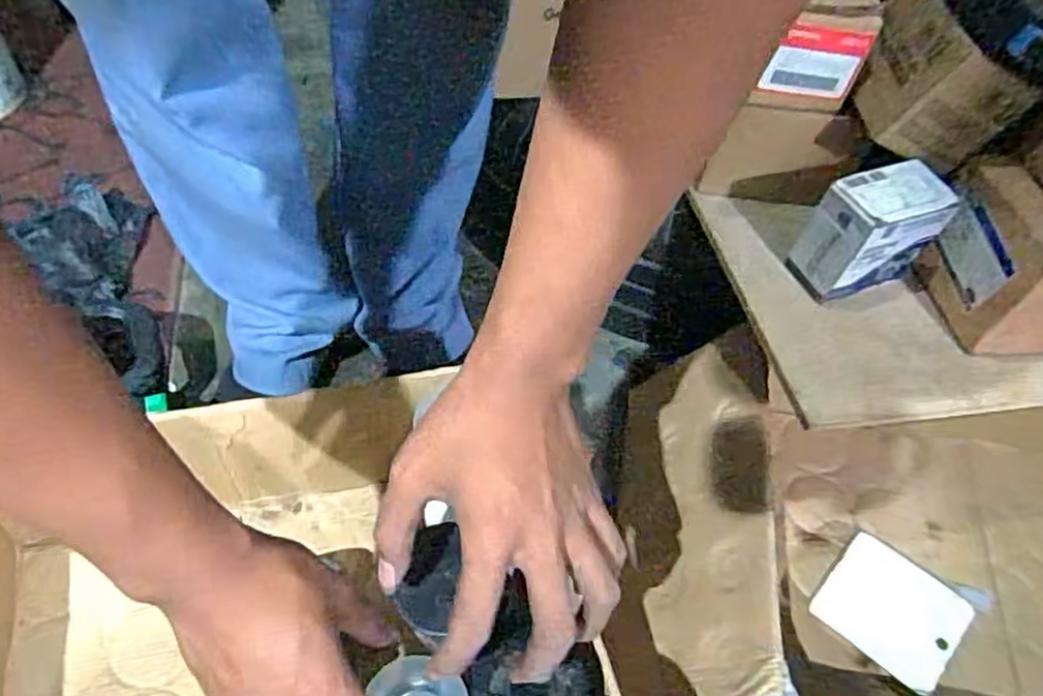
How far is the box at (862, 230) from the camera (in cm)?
54.4
